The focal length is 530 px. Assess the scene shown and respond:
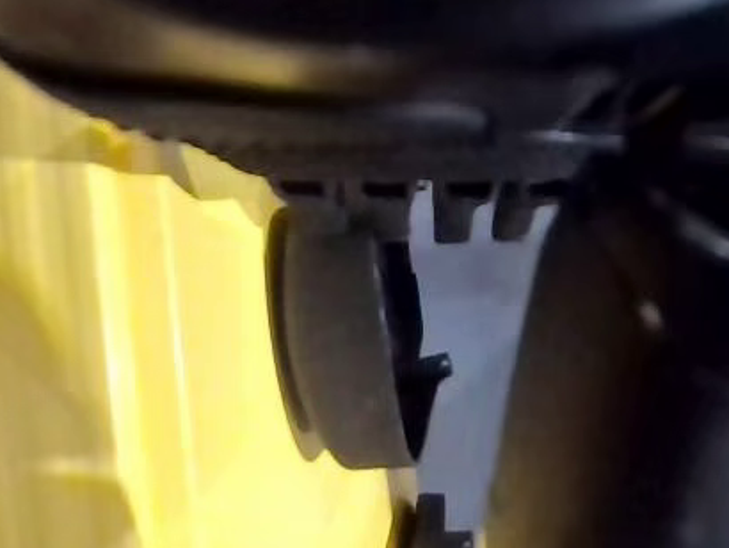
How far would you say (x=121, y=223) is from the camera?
113mm

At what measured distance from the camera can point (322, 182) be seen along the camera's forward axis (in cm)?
10.1

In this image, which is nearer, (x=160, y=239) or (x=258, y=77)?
(x=258, y=77)

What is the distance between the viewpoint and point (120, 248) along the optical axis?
4.42 inches

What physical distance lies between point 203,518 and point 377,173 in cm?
10.1

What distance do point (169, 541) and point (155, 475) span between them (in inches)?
0.60

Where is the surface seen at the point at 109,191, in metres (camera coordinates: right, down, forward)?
(-0.049, -0.016, 0.110)

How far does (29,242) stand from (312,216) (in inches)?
2.86

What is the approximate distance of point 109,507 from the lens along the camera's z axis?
109 mm

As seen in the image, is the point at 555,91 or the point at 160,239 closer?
the point at 555,91

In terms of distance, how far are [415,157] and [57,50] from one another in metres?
0.039

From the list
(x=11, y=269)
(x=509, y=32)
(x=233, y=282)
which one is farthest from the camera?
(x=233, y=282)

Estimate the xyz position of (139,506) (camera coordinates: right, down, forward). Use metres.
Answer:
(-0.044, 0.046, 0.112)

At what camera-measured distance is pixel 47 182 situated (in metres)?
0.104

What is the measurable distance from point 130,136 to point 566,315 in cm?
9.4

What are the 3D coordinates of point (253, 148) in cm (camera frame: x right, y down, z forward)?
(-1.4, -1.6, 7.0)

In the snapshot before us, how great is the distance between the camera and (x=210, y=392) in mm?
142

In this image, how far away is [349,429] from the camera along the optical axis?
0.185 m

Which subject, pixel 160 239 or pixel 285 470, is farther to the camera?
pixel 285 470

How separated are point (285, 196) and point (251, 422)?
7.9cm

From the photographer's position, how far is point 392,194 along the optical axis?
11.2 centimetres

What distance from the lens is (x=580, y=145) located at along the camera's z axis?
59mm

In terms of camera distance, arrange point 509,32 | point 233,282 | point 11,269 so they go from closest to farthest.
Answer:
point 509,32, point 11,269, point 233,282
